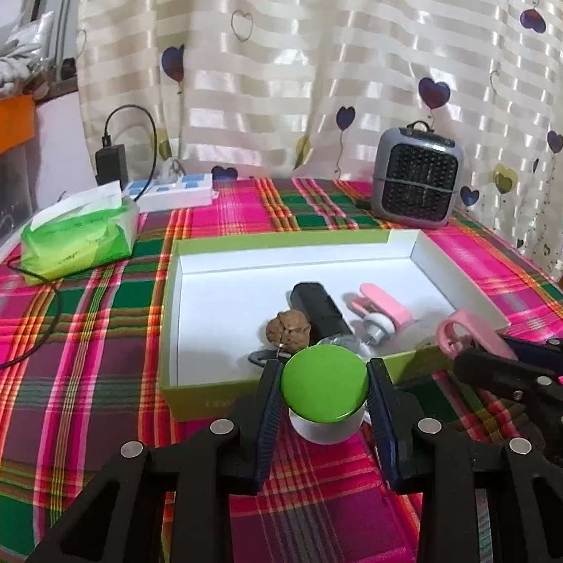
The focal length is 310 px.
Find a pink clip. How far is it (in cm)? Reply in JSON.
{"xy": [449, 341], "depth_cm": 14.9}
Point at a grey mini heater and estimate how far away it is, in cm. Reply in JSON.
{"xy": [416, 166], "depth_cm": 36.0}
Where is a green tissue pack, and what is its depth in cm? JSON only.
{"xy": [85, 231], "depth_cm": 23.4}
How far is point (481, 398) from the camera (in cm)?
18.8
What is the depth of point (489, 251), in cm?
39.6
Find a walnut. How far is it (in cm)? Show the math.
Pixel: (289, 330)
Edge pixels: (271, 342), (307, 321)
Size in pixels = sqrt((307 - 271)^2 + (342 - 321)^2) = 42 px
Actual size: about 2.6 cm
Depth = focal length * actual size / size in pixels = 310 * 2.6 / 42 = 19.2 cm
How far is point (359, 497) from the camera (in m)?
0.131
